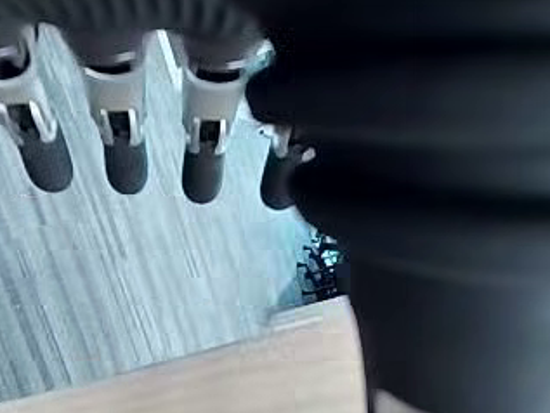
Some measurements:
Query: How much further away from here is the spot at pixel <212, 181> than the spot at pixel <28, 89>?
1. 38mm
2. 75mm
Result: 1
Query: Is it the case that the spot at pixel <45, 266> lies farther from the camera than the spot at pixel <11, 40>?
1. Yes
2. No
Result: 1
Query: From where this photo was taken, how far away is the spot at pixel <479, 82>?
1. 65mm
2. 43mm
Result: 2
